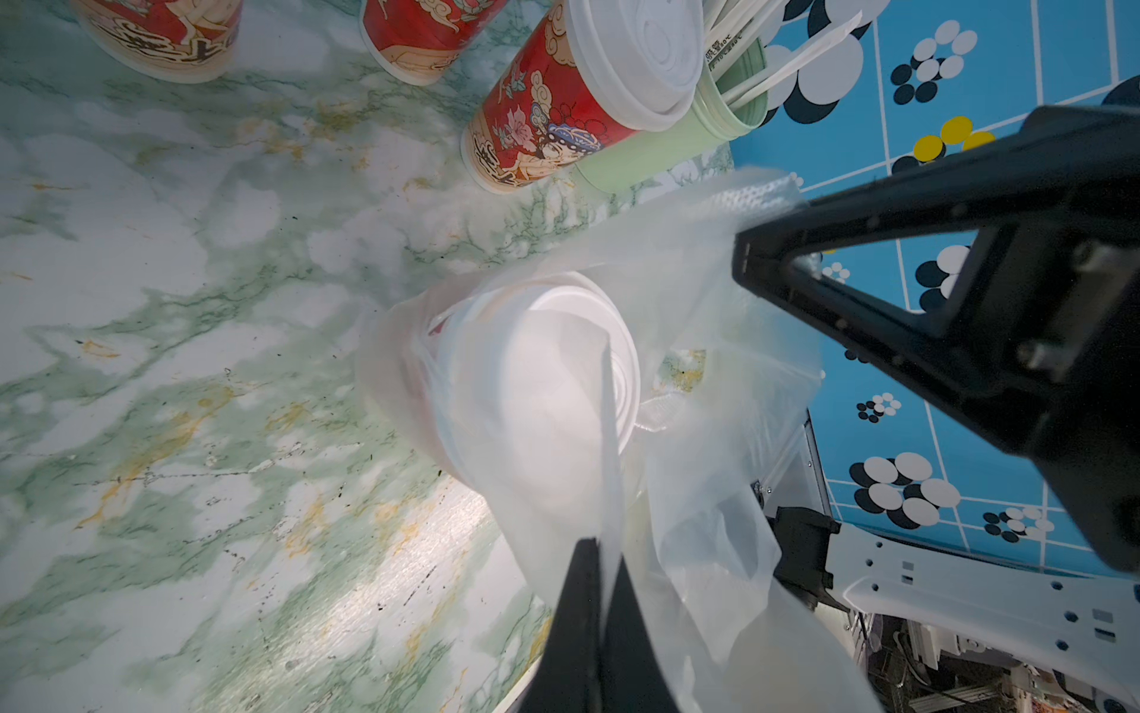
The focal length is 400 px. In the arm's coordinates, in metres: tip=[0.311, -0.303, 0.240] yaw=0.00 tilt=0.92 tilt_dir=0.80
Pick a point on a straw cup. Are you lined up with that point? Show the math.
Straw cup: pixel (666, 147)
Where the gripper would land, going straight down: (355, 457)
Error right in the image: about 0.202 m
Error up in the image: about 0.237 m
Image right, in the arm's axes = (cos(yaw), sin(yaw)) = (cos(0.00), sin(0.00)) = (1.000, 0.000)
Image up, in the arm's axes = (-sin(yaw), cos(yaw)) = (0.000, 1.000)
Move = error right * image right + error up * image up = 0.202 * (1.000, 0.000) + 0.237 * (0.000, 1.000) = (0.202, 0.237) m
Goal = tip + move = (0.311, -0.303) + (0.202, 0.237) = (0.513, -0.066) m
Distance to move = sqrt(0.202^2 + 0.237^2) = 0.311 m
Lined up (within 0.02 m)? 0.311 >= 0.02, so no
